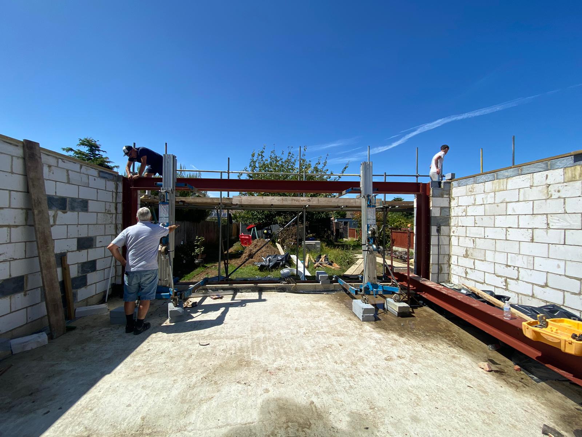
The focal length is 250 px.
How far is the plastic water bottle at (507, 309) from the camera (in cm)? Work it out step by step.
Opposite edges: (507, 301), (507, 319)
Real span ≈ 25.6 cm
Span in pixels = 319 - 301 = 18 px
Distance = focal length × real span / span in pixels = 250 × 25.6 / 18 = 355.6 cm
